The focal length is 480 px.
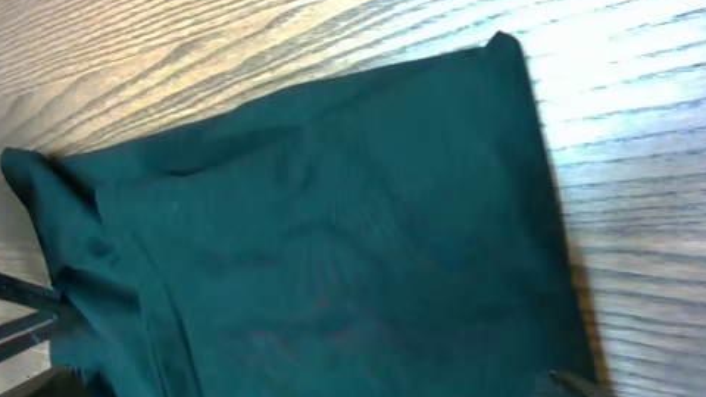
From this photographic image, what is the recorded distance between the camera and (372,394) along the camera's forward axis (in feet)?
0.801

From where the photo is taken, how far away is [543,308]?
21.1 cm

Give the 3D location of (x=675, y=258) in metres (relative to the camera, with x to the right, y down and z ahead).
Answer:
(0.124, 0.023, 0.195)

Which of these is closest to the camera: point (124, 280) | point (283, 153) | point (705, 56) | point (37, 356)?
point (705, 56)

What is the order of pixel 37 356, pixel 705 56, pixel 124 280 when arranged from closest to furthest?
pixel 705 56, pixel 124 280, pixel 37 356

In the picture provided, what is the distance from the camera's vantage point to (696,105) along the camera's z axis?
0.186 meters

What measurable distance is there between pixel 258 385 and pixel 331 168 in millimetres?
139

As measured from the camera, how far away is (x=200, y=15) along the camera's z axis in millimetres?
272

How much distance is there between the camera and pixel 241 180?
0.250 meters

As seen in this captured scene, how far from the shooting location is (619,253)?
0.202 m

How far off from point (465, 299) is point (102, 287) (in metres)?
0.239

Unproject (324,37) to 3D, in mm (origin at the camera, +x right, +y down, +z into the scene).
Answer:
(-15, -81, 243)

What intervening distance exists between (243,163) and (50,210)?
0.174 m

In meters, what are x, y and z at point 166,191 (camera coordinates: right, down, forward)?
(-0.107, -0.004, 0.265)

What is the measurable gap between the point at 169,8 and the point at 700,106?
0.267m

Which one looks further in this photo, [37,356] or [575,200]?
[37,356]

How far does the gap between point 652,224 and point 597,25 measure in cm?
8.0

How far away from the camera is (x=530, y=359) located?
21.3cm

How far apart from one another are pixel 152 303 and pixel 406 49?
0.211m

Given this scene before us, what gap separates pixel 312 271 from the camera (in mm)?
249

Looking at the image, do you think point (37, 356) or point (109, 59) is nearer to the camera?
point (109, 59)

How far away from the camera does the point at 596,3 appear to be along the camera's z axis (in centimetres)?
19.4

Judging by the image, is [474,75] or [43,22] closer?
[474,75]
